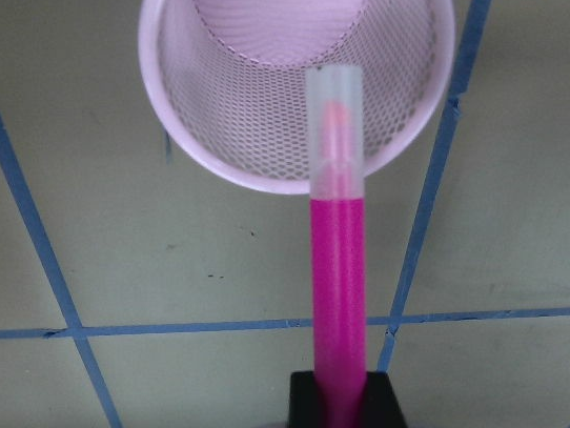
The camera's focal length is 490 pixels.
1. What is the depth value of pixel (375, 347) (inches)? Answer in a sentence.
From the lens, pixel (375, 347) is about 15.8 in away.
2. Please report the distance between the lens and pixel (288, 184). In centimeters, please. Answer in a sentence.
From where the picture was taken, pixel (288, 184) is about 17.1 cm away.
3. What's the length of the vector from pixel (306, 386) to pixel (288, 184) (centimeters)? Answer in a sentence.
Between pixel (306, 386) and pixel (288, 184), the distance is 6.7 cm.
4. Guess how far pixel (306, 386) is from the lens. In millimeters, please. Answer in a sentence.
Pixel (306, 386) has a depth from the camera of 144 mm.
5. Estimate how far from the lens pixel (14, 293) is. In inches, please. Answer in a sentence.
The camera is separated from pixel (14, 293) by 13.1 in.
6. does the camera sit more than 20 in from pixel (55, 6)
No
